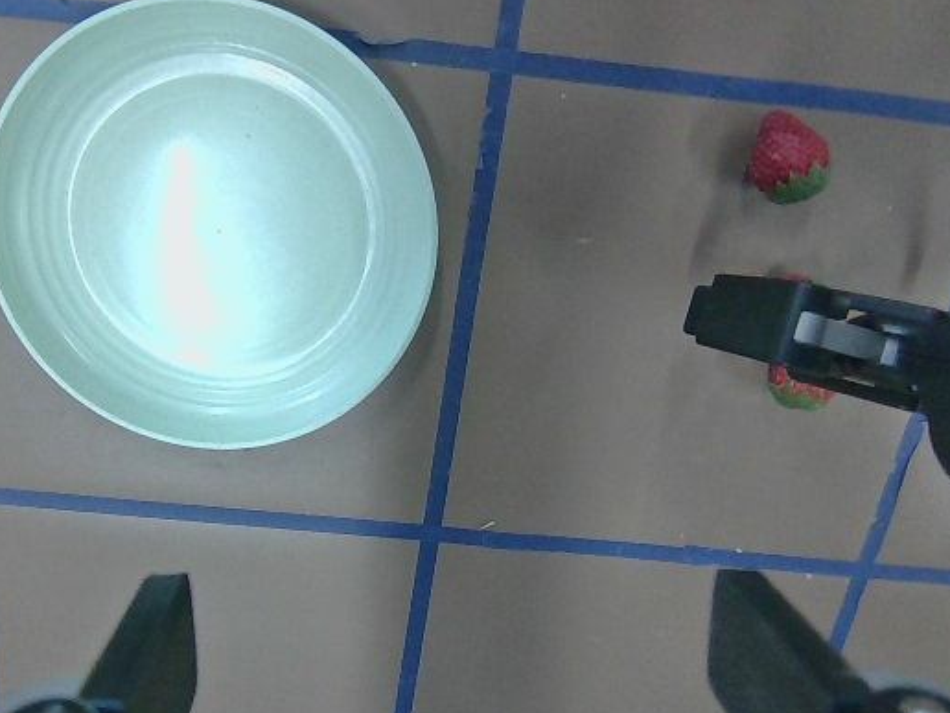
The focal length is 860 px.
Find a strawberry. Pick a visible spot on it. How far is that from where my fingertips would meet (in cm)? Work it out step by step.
Where the fingertips would meet: at (450, 590), depth ~ 15.9 cm
Strawberry: at (792, 157), depth ~ 36.3 cm
Forward = object depth - fingertip depth = 36.3 - 15.9 = 20.4 cm
Right of the fingertips ~ 15.9 cm
Down from the fingertips ~ -13.3 cm
Total distance = sqrt(forward**2 + right**2 + down**2) = sqrt(20.4**2 + 15.9**2 + (-13.3)**2) = 29.1 cm
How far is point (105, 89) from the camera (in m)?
0.36
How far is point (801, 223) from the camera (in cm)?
39.9
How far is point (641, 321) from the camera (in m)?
0.41
